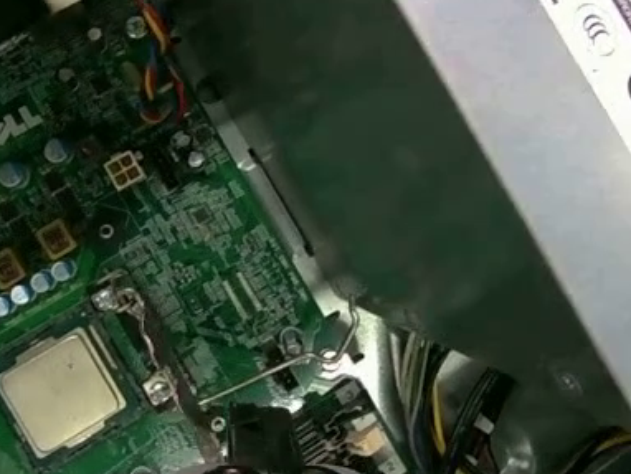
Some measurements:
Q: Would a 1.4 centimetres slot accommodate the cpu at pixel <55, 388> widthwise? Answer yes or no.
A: no
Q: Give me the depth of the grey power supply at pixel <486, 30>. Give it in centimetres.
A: 8.8 centimetres or so.
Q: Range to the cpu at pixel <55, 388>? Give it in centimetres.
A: The camera is 20.9 centimetres from the cpu at pixel <55, 388>.
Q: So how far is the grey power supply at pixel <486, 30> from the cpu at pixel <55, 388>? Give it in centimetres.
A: roughly 17.5 centimetres
